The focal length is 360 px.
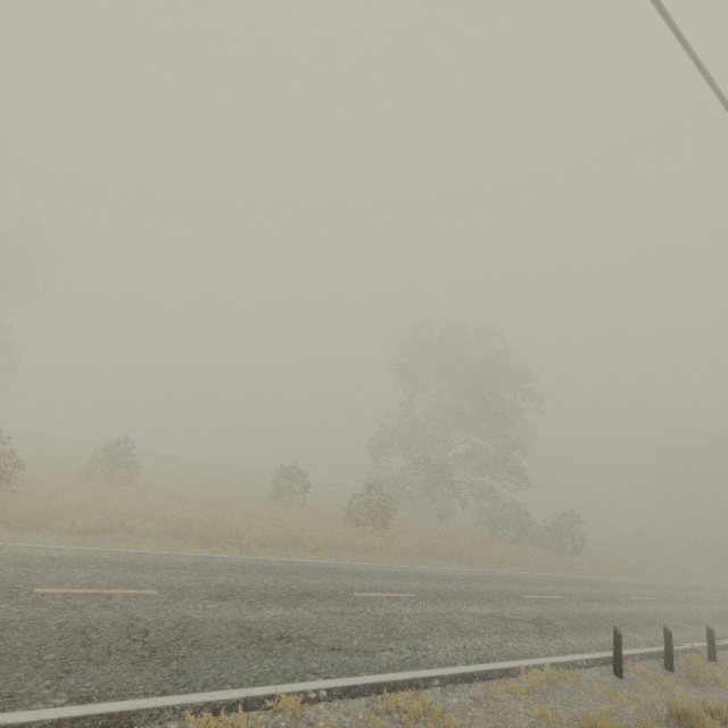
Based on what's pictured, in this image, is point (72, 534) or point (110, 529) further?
point (110, 529)

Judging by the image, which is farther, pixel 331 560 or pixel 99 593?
pixel 331 560

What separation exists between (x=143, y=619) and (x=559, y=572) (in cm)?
2280

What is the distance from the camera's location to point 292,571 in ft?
38.3

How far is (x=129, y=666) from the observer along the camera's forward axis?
18.6 ft

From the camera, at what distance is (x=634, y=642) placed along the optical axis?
445 inches

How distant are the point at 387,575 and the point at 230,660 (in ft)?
26.6

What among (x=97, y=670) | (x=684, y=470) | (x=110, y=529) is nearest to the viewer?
(x=97, y=670)

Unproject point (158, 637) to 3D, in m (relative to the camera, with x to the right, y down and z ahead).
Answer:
(-3.69, 4.92, 6.55)

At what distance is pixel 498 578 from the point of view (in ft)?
53.0

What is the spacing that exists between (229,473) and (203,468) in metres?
3.25

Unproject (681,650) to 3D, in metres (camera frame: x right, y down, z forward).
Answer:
(10.13, 9.12, 11.60)

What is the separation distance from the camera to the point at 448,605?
11.1 meters

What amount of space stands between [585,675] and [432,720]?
5.29 metres

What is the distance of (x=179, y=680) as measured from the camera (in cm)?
561

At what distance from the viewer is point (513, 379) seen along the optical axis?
34.3 m

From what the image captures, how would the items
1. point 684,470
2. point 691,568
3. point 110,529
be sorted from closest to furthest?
point 110,529
point 691,568
point 684,470

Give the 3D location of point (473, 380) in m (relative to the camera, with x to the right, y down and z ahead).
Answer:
(9.01, 1.35, 29.88)

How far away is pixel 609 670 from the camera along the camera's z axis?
366 inches

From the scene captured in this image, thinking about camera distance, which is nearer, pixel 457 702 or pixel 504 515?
pixel 457 702
